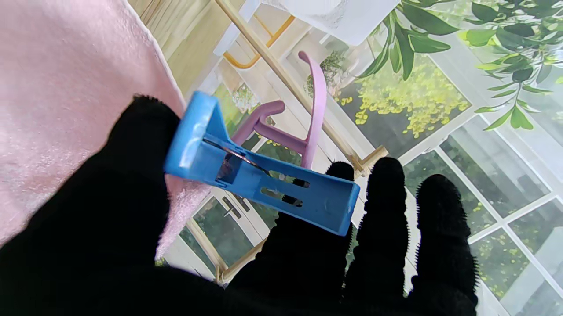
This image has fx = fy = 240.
### Distance of the spot at pixel column 451, row 62 from the lens? Reply in plain English.
Roughly 405 mm.

### Quick check: how far is the spot at pixel column 418, row 135 from the spot at pixel column 550, row 61? Reply in plain English.
Looks like 212 mm.

### Tell me how far into the scene the spot at pixel column 418, row 135 sits, measured from the camera. Reply in plain English.
Its depth is about 453 mm.

### What's the range from the camera to the spot at pixel column 337, row 21? Reply in plain English.
Around 453 mm.

### Could you work out the distance between the spot at pixel column 337, row 21 and the spot at pixel column 451, row 62? Reply in plain English.
213 mm or so.

### Where along the depth axis is the spot at pixel column 360, row 103, counting from the camera? Reply in plain English.
Maybe 484 mm.

### What's the camera's distance to the spot at pixel column 467, row 161? Reply in plain English.
Maybe 429 mm.

### Depth reading at the spot at pixel column 550, row 61? Reply in plain English.
Around 357 mm.

